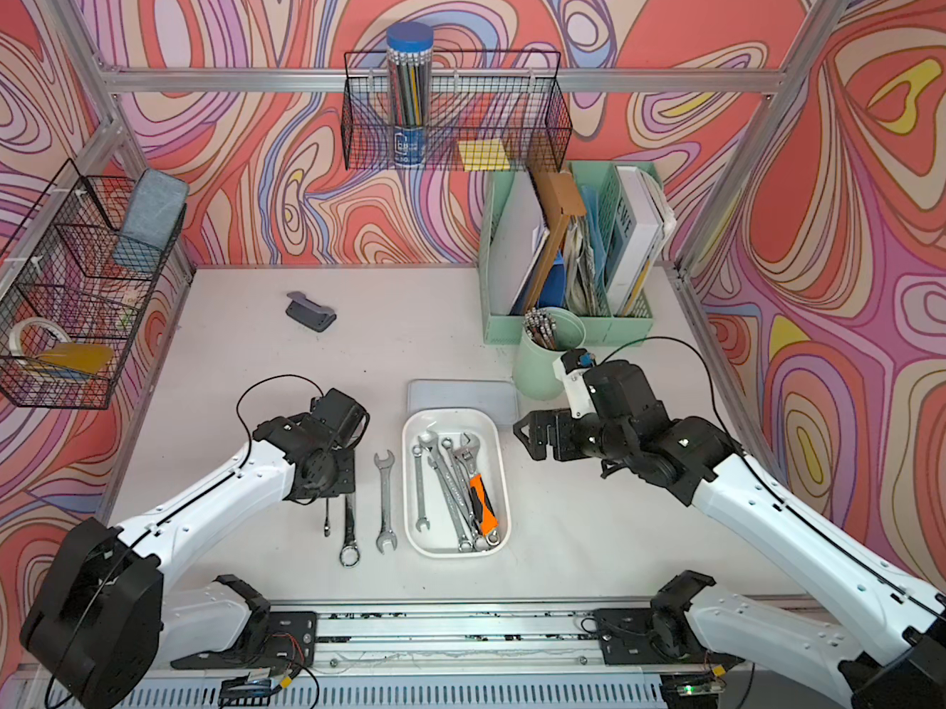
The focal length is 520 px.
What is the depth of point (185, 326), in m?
1.136
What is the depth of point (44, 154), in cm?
79.0
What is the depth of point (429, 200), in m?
1.136
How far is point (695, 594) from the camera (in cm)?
65.4
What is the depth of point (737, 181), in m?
1.042
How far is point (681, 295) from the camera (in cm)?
120.4
